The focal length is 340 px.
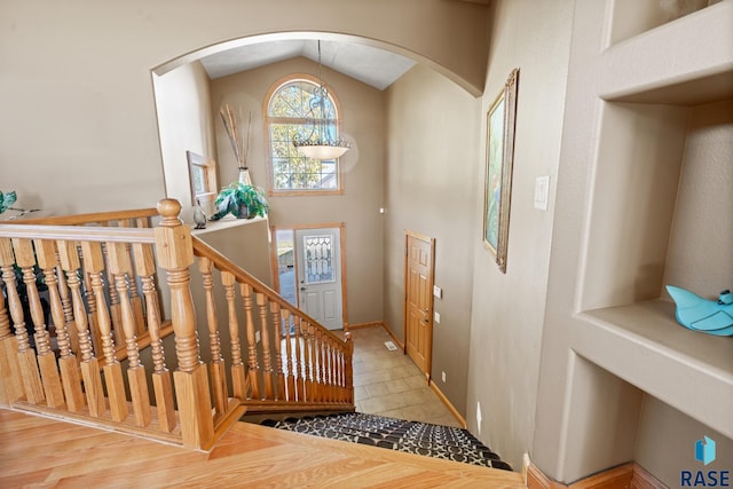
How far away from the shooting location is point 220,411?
1.55 m

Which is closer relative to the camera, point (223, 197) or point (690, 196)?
point (690, 196)

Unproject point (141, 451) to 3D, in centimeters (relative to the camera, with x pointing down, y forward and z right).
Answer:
(84, 135, -91)

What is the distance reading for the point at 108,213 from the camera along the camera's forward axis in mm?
2217

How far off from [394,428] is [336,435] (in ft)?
3.43

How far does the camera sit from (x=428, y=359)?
472 cm

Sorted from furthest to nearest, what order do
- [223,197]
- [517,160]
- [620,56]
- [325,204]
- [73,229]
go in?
[325,204], [223,197], [517,160], [73,229], [620,56]

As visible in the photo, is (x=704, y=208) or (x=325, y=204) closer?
(x=704, y=208)

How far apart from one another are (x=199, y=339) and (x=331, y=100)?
4656mm

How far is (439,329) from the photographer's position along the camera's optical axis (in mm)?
4410

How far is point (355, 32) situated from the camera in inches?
97.3

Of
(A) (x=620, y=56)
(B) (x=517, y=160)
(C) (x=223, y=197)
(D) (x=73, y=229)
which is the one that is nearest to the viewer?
(A) (x=620, y=56)

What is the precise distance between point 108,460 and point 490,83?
3114 mm

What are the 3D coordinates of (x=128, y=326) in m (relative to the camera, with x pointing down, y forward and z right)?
(0.33, 1.35, -0.96)

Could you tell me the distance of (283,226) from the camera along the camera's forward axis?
6051 mm

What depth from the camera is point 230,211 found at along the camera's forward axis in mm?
3758

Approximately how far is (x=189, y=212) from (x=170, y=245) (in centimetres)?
256

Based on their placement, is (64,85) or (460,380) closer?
(64,85)

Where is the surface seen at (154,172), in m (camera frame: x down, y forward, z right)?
(-0.55, 2.54, -1.61)

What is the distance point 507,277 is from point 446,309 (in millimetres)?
2254

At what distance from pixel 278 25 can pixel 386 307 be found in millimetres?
5155

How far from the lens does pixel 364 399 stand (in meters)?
4.45

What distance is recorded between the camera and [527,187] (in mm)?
1725
